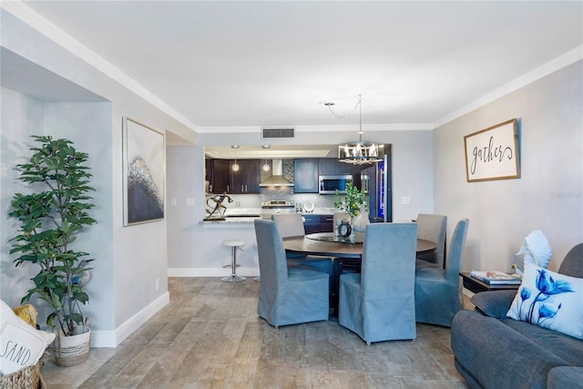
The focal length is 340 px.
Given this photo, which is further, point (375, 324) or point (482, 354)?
point (375, 324)

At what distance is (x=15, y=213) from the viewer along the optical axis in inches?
89.1

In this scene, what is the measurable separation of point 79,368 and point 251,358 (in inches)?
48.7

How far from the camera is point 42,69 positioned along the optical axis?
2057 mm

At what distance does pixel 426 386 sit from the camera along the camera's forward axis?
7.02ft

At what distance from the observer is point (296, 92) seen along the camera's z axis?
335 cm

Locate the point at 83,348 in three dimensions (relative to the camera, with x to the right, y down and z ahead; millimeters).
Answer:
(-1549, 1146, 2510)

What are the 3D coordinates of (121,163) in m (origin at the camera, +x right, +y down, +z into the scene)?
(-1.44, -0.26, 2.85)

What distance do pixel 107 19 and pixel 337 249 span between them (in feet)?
7.82

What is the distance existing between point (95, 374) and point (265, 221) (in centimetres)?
167

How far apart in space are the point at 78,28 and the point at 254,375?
2.51m

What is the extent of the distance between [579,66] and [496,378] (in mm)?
2216

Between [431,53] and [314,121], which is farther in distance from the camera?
[314,121]

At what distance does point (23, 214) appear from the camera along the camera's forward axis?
229 centimetres

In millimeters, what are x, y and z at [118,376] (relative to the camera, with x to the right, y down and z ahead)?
(-1184, 1249, 2312)

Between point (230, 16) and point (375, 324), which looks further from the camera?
point (375, 324)

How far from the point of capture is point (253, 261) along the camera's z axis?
17.0ft

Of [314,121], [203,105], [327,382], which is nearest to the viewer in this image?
[327,382]

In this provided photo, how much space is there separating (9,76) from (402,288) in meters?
3.16

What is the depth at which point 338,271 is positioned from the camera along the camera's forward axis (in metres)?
3.74

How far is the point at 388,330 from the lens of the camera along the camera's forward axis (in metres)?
2.76

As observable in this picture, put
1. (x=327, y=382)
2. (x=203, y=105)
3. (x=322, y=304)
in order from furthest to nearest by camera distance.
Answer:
(x=203, y=105) > (x=322, y=304) > (x=327, y=382)

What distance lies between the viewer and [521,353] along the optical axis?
4.99ft
